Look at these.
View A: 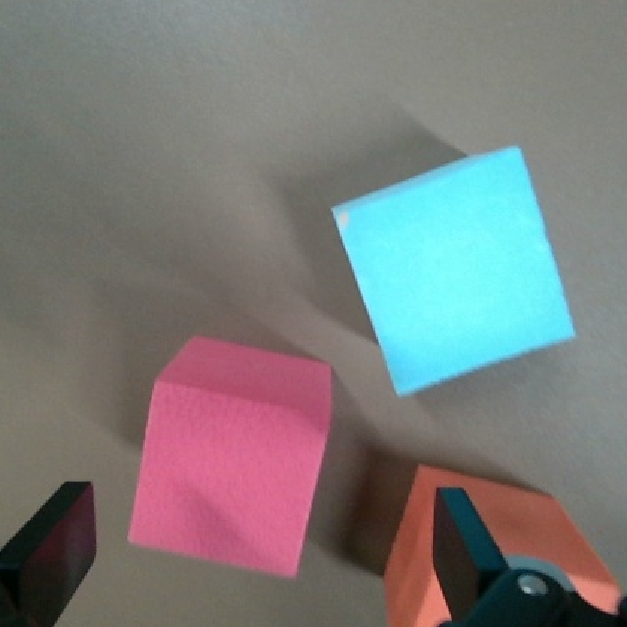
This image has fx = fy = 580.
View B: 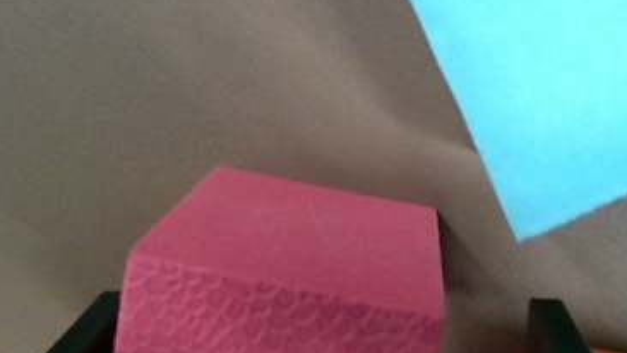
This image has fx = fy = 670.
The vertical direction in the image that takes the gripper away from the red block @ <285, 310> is down.
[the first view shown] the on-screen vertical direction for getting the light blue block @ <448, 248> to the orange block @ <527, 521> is down
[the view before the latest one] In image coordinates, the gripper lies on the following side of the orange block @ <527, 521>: left.
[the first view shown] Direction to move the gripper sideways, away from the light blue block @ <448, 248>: left.
